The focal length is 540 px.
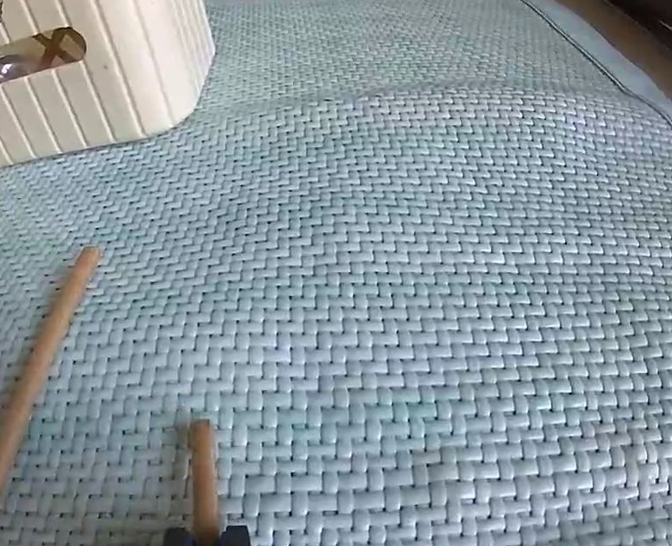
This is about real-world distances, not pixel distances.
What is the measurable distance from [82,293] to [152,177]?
0.070 m

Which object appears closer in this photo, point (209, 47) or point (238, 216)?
point (238, 216)

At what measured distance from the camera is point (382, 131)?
0.239 meters

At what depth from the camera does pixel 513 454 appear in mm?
132

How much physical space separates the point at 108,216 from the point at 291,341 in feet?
0.341

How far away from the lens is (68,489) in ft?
0.404

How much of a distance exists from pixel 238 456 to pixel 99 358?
0.058 m

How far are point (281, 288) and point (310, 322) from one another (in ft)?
0.056

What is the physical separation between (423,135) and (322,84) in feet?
0.232

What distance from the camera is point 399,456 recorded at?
0.132m

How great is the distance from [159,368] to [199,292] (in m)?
0.031

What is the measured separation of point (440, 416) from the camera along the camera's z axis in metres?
0.141

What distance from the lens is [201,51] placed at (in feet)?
0.855

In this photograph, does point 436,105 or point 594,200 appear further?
point 436,105

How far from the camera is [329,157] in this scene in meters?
0.225

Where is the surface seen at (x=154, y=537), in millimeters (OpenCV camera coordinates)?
(-44, 65, 115)

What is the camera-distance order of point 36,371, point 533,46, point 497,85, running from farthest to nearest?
point 533,46 → point 497,85 → point 36,371

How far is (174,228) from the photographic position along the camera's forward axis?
0.647 feet

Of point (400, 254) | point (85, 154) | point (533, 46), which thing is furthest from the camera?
point (533, 46)

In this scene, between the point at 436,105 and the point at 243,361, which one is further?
the point at 436,105

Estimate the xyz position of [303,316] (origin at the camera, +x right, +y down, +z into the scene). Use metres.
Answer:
(-0.010, 0.014, 0.165)

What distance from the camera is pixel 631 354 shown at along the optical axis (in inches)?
6.14

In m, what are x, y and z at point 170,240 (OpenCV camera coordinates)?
(-0.060, -0.013, 0.193)
